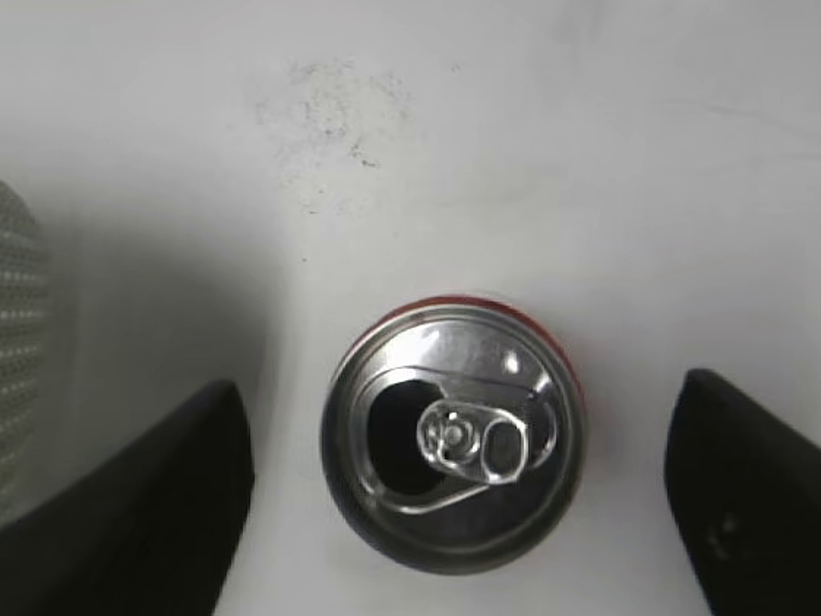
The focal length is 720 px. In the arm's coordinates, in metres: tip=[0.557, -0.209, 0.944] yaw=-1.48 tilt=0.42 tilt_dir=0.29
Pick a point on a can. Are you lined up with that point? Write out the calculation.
Can: at (454, 436)
Going straight down, the gripper lands at: (469, 411)
Gap right in the image ≈ -0.003 m
Gap up in the image ≈ -0.006 m
Image right, in the arm's axes = (cos(yaw), sin(yaw)) = (cos(-1.48), sin(-1.48)) = (0.091, -0.996)
Image up, in the arm's axes = (-sin(yaw), cos(yaw)) = (0.996, 0.091)
Move = gap right * image right + gap up * image up = -0.003 * (0.091, -0.996) + (-0.006) * (0.996, 0.091) = (-0.006, 0.002) m
Goal = tip + move = (0.557, -0.209) + (-0.006, 0.002) = (0.551, -0.207) m
Distance to move = sqrt((-0.006)^2 + 0.002^2) = 0.006 m
Lined up (within 0.02 m)? 0.006 < 0.02, so yes
